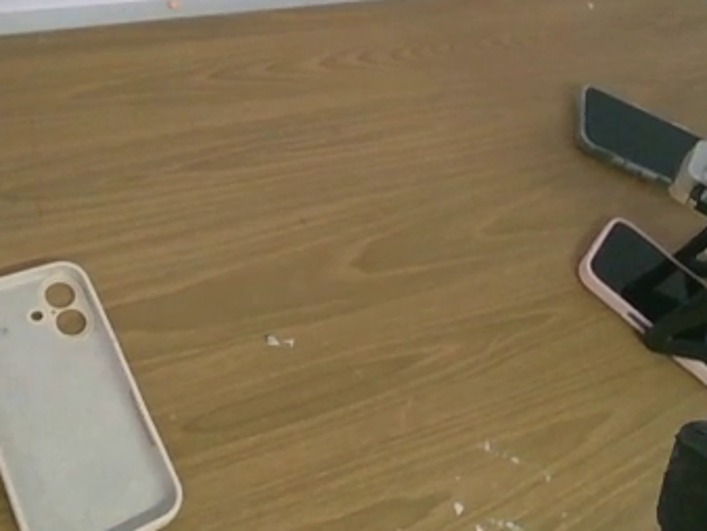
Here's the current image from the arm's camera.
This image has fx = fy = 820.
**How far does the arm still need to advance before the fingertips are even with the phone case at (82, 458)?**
23.4 cm

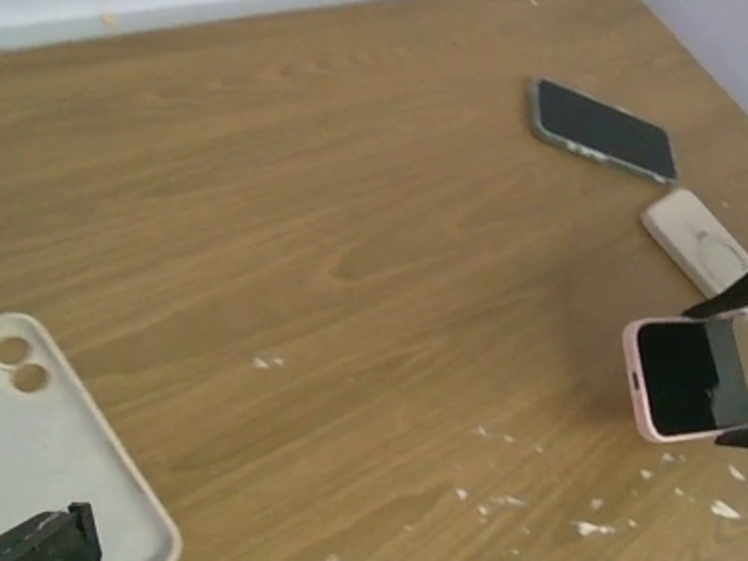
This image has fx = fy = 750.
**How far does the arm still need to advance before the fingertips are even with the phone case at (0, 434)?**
20.7 cm

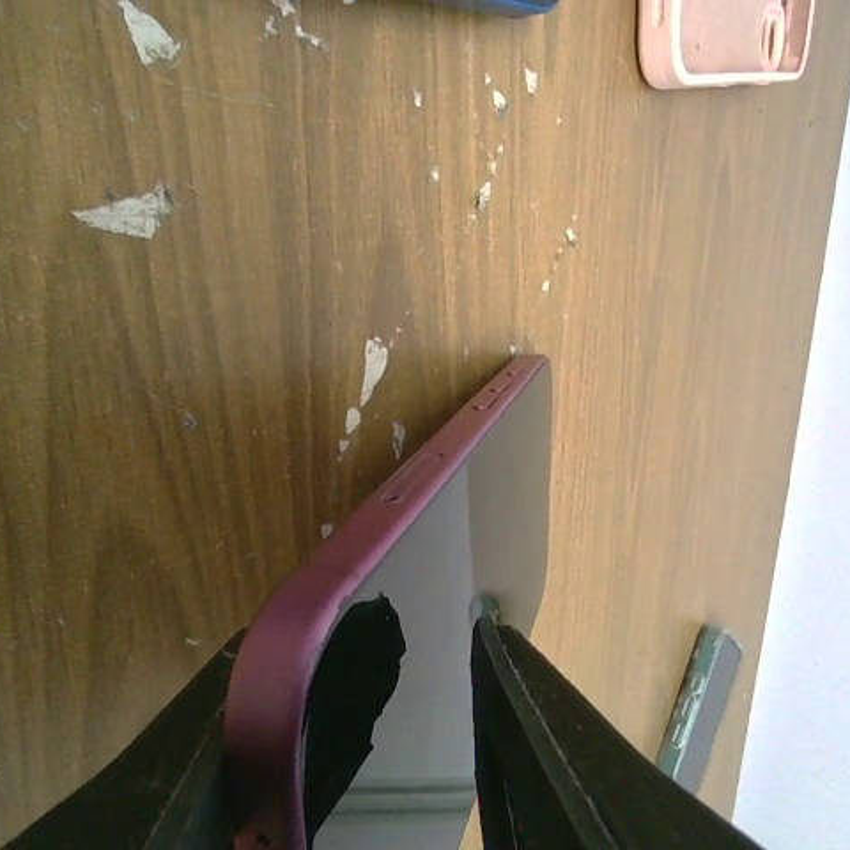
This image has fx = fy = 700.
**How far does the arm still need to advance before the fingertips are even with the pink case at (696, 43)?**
18.5 cm

